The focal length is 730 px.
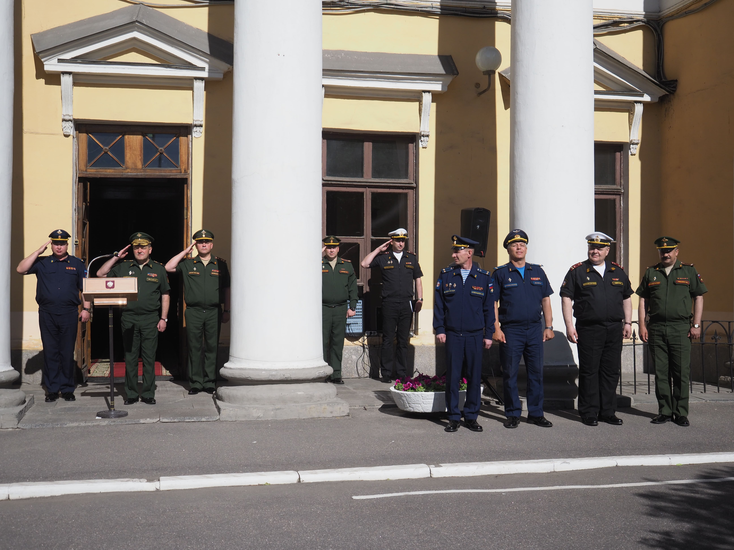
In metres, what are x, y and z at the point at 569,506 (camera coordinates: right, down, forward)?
(1.33, 1.53, 4.80)

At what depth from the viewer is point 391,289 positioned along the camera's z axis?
1008 centimetres

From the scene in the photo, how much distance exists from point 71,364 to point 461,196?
597cm

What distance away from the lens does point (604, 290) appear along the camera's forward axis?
24.9 ft

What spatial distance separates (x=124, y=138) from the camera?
10.2 m

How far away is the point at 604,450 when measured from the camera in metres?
6.41

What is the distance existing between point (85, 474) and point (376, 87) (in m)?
7.14

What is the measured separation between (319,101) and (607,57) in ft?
18.0

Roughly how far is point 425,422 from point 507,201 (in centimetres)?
471

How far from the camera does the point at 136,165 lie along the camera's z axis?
10234 millimetres

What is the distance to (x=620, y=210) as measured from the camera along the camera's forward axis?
11.8m

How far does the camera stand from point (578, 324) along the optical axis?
305 inches

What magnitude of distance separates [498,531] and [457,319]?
10.6 feet

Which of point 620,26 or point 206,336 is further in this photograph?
point 620,26

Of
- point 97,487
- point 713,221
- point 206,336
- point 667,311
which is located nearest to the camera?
point 97,487

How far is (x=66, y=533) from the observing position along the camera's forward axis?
13.9 feet

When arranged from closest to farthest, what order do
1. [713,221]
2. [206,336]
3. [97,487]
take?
[97,487] → [206,336] → [713,221]

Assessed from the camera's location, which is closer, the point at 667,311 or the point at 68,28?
the point at 667,311

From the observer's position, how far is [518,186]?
8883 mm

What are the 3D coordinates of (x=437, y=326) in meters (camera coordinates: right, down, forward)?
(0.71, 0.53, 7.41)

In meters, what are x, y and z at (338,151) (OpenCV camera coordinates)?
(-0.43, -1.86, 10.99)

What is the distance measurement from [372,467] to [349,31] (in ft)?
24.5

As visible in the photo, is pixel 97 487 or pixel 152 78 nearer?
pixel 97 487
